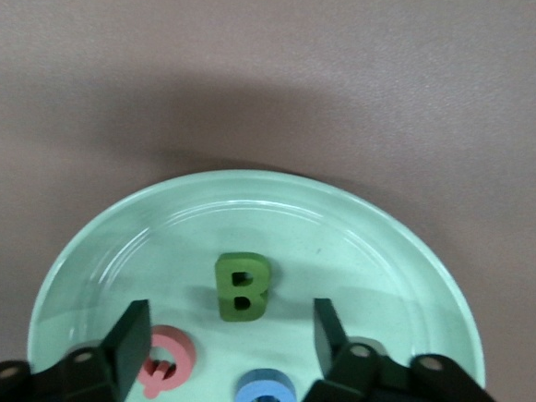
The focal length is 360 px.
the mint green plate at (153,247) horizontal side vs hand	Left.
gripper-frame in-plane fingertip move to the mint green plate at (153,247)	36 mm to the left, 29 mm up.
